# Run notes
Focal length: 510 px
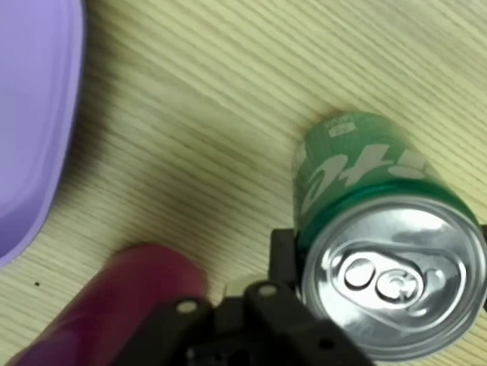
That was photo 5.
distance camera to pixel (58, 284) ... 275 millimeters
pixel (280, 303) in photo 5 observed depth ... 114 millimeters
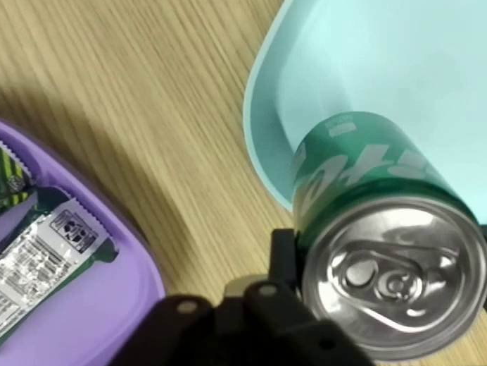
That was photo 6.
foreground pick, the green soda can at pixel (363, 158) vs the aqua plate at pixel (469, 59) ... The green soda can
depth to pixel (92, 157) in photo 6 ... 293 millimeters
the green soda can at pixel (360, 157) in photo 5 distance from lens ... 168 millimeters
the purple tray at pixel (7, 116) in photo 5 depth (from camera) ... 242 millimeters
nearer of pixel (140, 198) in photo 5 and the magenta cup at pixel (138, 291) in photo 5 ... The magenta cup at pixel (138, 291) in photo 5
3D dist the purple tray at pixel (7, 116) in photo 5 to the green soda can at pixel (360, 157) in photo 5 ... 163 millimeters
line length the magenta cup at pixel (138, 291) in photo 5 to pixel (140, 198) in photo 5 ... 57 millimeters
